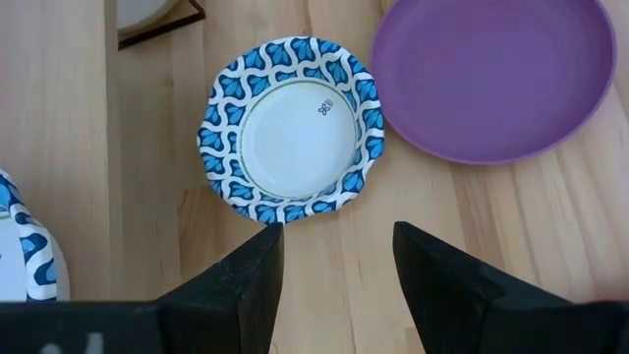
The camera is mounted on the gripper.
- From the fingertips, how far forward (along the gripper axis) is the magenta plate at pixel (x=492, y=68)?
(1) 0.22 metres
(2) 0.77 metres
(3) 0.41 metres
- 1
- In the tool frame, what is the left/right and up/down move toward the magenta plate?
(1) 0.16 metres to the left, 0.05 metres down
(2) 0.16 metres to the left, 0.05 metres up
(3) 0.16 metres to the right, 0.05 metres up
(4) 0.16 metres to the right, 0.05 metres down
- 3
